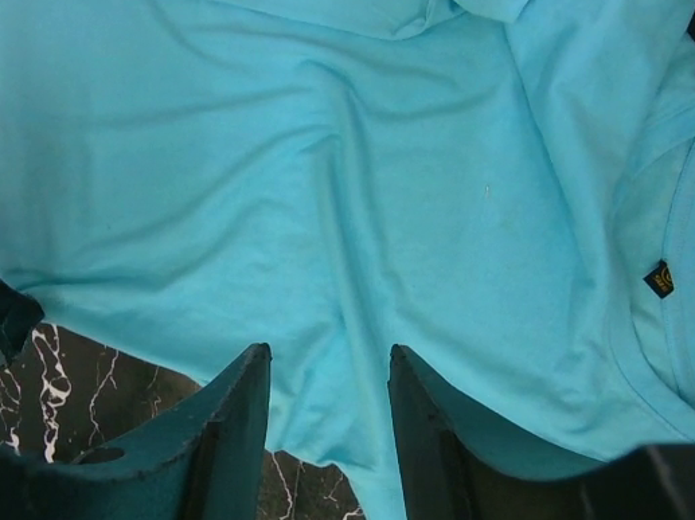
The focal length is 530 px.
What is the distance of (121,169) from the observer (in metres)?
0.37

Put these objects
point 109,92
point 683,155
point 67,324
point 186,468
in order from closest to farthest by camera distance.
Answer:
point 186,468
point 683,155
point 109,92
point 67,324

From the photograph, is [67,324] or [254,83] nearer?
[254,83]

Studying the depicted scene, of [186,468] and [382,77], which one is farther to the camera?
[382,77]

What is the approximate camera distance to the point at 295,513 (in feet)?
1.26

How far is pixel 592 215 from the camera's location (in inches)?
11.57

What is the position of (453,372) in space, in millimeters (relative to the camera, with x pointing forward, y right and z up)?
(347, 70, -75)

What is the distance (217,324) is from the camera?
0.37 m

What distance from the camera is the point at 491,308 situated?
1.117 ft

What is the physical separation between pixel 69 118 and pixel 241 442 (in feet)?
1.16

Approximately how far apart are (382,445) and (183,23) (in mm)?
314

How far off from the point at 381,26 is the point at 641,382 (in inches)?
10.77

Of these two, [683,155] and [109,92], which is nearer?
[683,155]

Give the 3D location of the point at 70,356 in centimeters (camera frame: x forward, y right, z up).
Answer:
(40.0, -21.7, -7.6)

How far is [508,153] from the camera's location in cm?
32.9

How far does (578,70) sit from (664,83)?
0.06 meters

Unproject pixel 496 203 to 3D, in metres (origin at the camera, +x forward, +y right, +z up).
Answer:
(0.333, 0.093, 0.035)

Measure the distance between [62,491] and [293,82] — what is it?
1.091 ft

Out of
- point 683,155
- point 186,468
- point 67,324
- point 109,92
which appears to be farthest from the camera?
point 67,324

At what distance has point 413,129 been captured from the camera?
0.34m

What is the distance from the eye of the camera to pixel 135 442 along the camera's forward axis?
78 mm

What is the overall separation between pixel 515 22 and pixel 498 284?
0.15 m

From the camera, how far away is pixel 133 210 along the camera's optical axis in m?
0.37
